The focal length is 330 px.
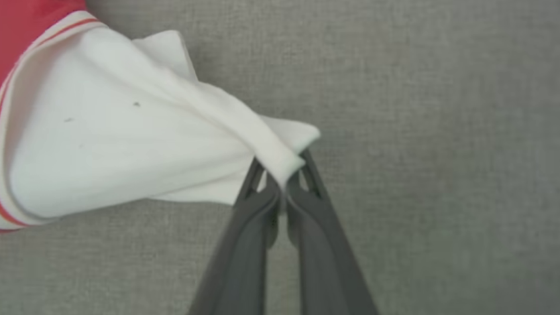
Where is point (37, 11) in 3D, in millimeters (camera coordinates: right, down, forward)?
(-134, -80, 169)

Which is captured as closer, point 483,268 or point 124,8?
point 483,268

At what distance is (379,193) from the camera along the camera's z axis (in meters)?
0.16

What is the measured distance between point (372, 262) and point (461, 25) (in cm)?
13.1

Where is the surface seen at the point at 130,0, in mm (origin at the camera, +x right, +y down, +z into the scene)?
(-91, -95, 189)

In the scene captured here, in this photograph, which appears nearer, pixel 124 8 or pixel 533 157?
pixel 533 157

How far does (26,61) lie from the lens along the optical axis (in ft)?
0.46

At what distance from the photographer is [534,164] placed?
0.15m

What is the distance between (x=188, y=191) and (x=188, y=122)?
1.17 inches

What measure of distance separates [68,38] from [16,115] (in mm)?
42

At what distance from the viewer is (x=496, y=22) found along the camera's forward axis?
0.547ft

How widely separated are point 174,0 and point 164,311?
0.553 feet

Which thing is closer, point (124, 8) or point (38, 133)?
point (38, 133)

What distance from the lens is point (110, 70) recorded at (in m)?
0.14

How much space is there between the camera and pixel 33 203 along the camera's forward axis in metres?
0.14

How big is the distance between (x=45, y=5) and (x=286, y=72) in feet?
0.45

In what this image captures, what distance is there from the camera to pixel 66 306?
0.16 meters

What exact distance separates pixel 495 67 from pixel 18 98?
22.8 cm

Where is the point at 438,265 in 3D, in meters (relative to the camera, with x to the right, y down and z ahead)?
(0.071, 0.048, 0.150)

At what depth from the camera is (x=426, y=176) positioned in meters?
0.16

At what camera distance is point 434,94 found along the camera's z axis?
16.3 cm
